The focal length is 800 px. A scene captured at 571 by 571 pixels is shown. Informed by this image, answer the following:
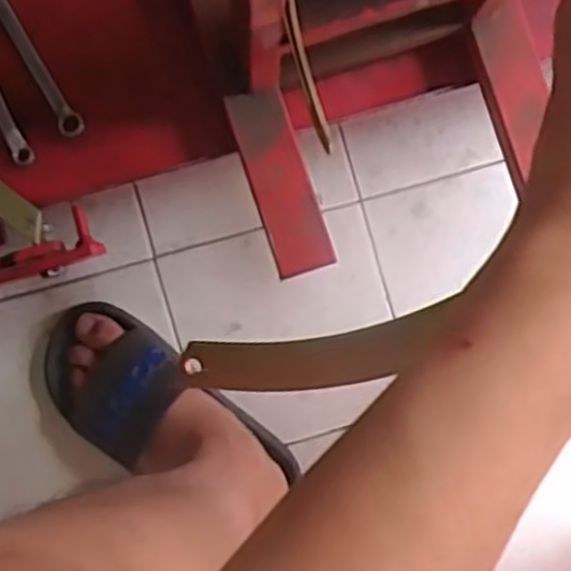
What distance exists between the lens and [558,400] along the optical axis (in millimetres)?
164

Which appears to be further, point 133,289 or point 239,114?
point 133,289

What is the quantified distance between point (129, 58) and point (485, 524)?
45.8 centimetres

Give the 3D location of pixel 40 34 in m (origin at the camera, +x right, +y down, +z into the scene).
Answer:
(-0.166, -0.170, 0.548)

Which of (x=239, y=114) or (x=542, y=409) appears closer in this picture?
(x=542, y=409)

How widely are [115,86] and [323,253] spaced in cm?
18.3

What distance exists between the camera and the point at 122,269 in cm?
71.6

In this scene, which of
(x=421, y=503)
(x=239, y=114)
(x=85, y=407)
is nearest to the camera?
(x=421, y=503)

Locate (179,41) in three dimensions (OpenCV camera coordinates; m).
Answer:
(-0.071, -0.164, 0.540)

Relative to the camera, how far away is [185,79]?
1.779 feet

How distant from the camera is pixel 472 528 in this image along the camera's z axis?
0.165 metres

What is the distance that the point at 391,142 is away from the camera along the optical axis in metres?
0.738

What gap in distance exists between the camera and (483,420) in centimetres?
16.2

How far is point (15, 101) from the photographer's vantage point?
1.776 feet

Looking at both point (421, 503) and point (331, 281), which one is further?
point (331, 281)

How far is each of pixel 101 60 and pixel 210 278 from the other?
0.770 ft

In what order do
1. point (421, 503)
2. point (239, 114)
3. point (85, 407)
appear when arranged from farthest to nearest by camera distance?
point (85, 407), point (239, 114), point (421, 503)

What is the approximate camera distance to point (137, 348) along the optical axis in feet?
2.224

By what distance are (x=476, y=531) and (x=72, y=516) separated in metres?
0.215

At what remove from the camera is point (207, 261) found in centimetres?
72.2

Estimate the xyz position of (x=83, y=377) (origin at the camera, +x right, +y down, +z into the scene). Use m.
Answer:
(-0.173, 0.078, 0.682)

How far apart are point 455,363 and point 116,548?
19.6cm
